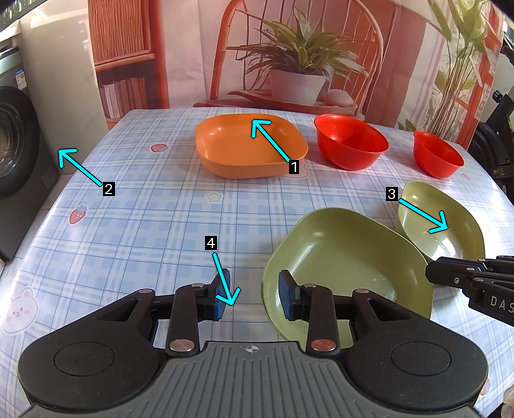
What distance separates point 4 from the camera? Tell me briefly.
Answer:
I'd estimate 19.1 cm.
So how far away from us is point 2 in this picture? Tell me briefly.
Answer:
98.9 cm.
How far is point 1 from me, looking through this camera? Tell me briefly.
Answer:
It's 36.7 cm away.
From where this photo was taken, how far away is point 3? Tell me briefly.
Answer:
I'd estimate 25.8 cm.
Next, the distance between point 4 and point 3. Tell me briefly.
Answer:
30.2 cm or so.
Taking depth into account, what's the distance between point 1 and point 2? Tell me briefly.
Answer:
Around 125.7 cm, point to point.
